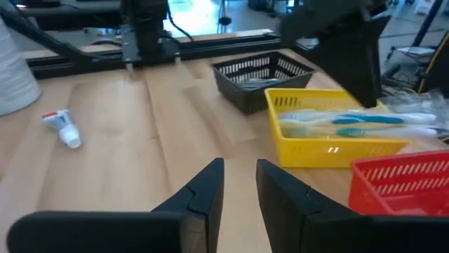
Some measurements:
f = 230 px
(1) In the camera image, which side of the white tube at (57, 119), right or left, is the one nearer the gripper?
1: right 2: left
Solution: 1
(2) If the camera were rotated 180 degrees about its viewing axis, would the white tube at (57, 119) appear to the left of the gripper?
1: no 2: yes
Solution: 1
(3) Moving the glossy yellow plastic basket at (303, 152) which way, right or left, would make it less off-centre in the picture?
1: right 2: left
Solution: 2
